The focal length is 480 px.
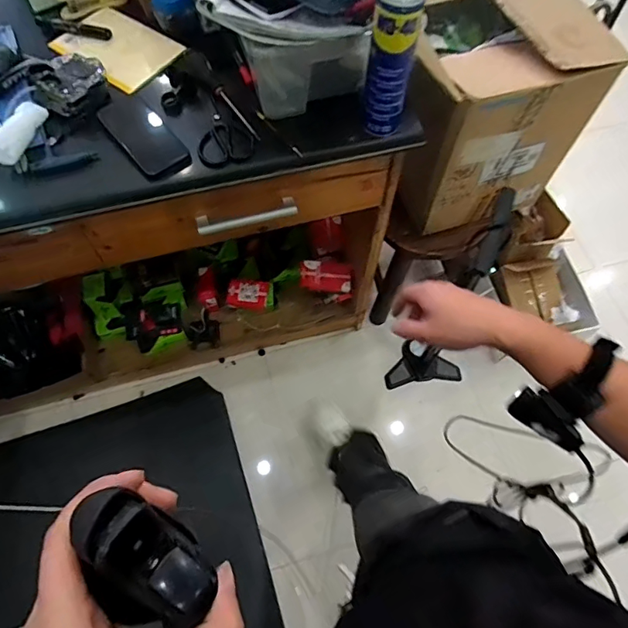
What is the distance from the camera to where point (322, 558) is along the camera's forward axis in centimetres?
138.2

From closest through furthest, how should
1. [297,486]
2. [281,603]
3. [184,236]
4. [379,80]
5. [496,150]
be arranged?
[379,80]
[184,236]
[496,150]
[281,603]
[297,486]

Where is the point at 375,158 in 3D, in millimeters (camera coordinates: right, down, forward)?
(113, -284, 879)

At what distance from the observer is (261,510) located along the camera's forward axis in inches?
55.41

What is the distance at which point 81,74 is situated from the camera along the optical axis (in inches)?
31.47

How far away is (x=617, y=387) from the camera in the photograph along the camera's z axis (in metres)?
0.408

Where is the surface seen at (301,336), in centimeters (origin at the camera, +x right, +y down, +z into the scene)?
(-4.0, 7.0, 153.3)

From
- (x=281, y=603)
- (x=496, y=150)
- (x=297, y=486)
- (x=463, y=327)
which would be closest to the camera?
(x=463, y=327)

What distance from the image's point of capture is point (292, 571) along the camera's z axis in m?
1.344

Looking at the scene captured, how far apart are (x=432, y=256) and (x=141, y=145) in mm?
819

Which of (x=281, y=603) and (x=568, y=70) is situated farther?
(x=281, y=603)

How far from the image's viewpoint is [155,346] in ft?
4.718

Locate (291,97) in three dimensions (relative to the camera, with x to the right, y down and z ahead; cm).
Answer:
(-3.7, -35.3, 78.4)

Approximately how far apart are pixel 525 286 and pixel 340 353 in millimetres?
597

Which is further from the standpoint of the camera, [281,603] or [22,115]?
[281,603]

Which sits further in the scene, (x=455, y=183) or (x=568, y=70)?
(x=455, y=183)

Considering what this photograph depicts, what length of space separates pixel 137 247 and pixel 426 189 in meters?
0.681

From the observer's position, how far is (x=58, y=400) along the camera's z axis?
1491 millimetres

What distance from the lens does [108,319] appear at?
1.451m

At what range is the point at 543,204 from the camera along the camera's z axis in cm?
143.8

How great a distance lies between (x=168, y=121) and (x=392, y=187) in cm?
43.0

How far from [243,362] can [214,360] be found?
9.5cm

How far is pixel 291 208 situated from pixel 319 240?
51.8 cm
